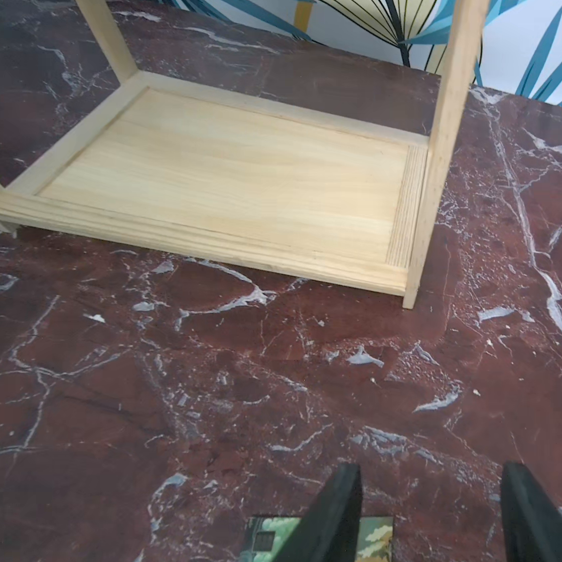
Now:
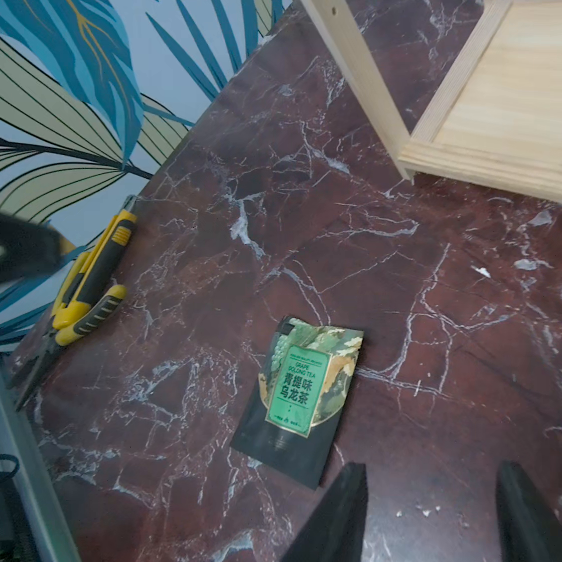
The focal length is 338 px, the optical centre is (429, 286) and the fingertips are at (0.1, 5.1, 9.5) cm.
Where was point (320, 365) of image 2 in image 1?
out of view
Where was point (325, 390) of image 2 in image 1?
out of view
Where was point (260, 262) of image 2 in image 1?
out of view
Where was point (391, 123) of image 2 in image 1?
out of view
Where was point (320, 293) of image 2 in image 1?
out of view
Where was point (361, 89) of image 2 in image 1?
out of view
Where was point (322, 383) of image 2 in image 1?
out of view
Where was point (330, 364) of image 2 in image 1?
out of view
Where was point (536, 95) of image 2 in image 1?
[159, 167]
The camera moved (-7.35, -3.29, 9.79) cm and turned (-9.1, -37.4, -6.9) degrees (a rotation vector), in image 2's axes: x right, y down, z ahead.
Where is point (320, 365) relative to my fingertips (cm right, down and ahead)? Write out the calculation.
Same point in image 1: out of view, so can't triangulate
Estimated depth ≈ 22.6 cm
Right of the camera ≈ -7.3 cm
Down from the camera ≈ 4.9 cm
Offset = (right, down, depth) − fingertips = (-7.3, 4.9, 22.6) − (0.1, 5.1, 9.5) = (-7.4, -0.2, 13.1) cm
Between the fingers? no
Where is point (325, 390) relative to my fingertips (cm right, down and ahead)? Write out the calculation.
Same point in image 1: out of view, so can't triangulate
Estimated depth ≈ 22.1 cm
Right of the camera ≈ -6.8 cm
Down from the camera ≈ 6.3 cm
Offset = (right, down, depth) − fingertips = (-6.8, 6.3, 22.1) − (0.1, 5.1, 9.5) = (-6.9, 1.2, 12.6) cm
Between the fingers? no
